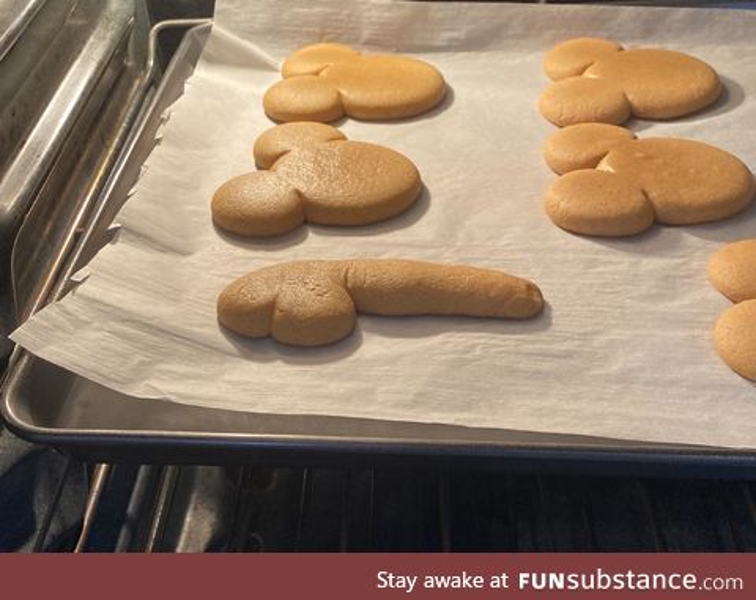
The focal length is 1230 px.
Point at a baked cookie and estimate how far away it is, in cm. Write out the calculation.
Position in the image: (363, 290)
Edge pixels: (218, 306), (536, 287)
Size in pixels = sqrt((536 - 218)^2 + (306 - 287)^2) = 319 px
True size ≈ 13.5 cm
Depth = focal length * true size / size in pixels = 1230 * 13.5 / 319 = 52.1 cm
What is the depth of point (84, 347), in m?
0.497
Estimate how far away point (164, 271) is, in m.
0.541
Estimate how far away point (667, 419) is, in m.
0.476
